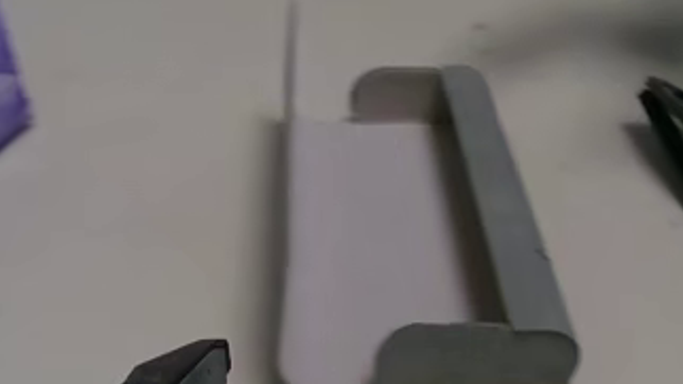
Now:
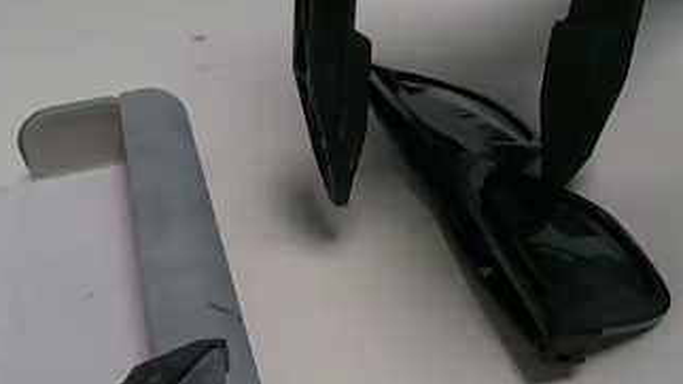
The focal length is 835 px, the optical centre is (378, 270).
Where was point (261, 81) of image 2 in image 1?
[539, 73]
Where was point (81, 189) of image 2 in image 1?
[394, 138]
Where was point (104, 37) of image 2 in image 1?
[398, 10]
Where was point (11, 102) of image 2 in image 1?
[325, 54]
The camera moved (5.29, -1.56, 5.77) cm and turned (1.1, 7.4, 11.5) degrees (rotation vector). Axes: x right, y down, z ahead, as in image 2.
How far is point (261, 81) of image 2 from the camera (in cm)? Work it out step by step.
Match in image 1: (539, 73)
Lens distortion: small
Without the rotation = (539, 73) rotated by (-1.1, -7.4, -11.5) degrees = (390, 75)
Shift in x = 390 - 261 = 129 px
Pixels from centre = 390 - 378 = 12 px
Depth = (focal length * move right - pixels from centre * move ahead) / shift = (835 * 5.29 - 12 * 5.77) / 129 = (4417.15 - 69.24) / 129 = 4347.91 / 129 = 33.7 cm
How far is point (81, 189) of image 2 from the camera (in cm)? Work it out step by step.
Match in image 1: (394, 138)
Lens distortion: small
Without the rotation = (394, 138) rotated by (-1.1, -7.4, -11.5) degrees = (261, 164)
Shift in x = 261 - 81 = 180 px
Pixels from centre = 261 - 378 = -117 px
Depth = (focal length * move right - pixels from centre * move ahead) / shift = (835 * 5.29 - (-117) * 5.77) / 180 = (4417.15 - (-675.09)) / 180 = 5092.24 / 180 = 28.3 cm
